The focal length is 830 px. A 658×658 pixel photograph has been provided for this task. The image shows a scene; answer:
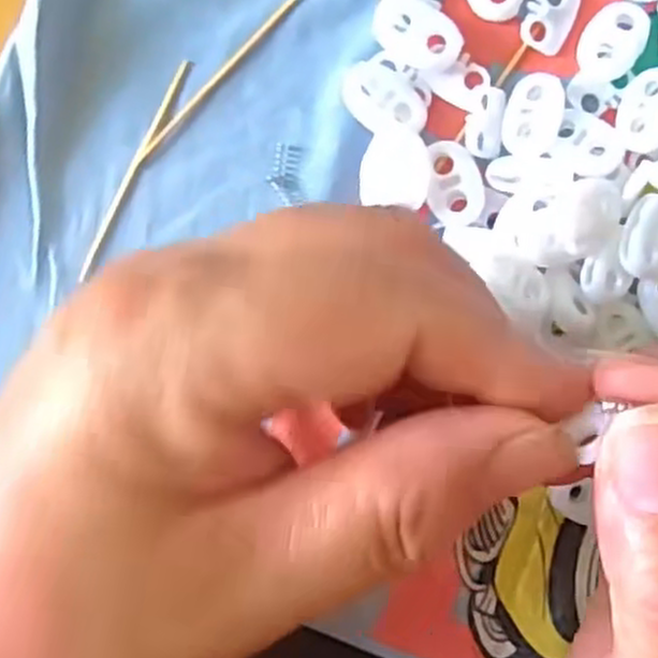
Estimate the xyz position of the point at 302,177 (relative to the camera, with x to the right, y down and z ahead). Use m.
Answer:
(-0.006, -0.039, 0.213)

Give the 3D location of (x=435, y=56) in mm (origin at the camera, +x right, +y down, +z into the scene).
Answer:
(27, -69, 203)

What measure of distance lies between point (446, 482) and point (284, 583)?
28mm

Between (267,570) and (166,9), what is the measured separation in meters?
0.145

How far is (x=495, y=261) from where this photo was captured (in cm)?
19.4

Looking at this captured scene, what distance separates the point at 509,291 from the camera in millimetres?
195

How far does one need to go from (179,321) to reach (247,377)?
12 millimetres

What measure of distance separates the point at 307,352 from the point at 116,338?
2.6 centimetres

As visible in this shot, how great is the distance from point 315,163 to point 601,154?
73 mm

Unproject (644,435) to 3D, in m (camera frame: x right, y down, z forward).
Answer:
(0.049, 0.017, 0.125)

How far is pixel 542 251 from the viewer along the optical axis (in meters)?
0.198

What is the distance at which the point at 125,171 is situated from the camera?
21.6 centimetres

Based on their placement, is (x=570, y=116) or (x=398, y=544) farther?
(x=570, y=116)

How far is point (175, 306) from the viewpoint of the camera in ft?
0.396

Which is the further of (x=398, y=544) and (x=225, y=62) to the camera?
(x=225, y=62)

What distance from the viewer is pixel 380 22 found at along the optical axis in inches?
7.99

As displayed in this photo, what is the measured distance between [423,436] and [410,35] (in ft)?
0.377

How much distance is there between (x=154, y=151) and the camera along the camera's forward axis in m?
0.215

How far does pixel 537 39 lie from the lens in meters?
0.207

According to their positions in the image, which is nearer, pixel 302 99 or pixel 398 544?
pixel 398 544

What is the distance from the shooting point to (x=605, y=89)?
20.7cm
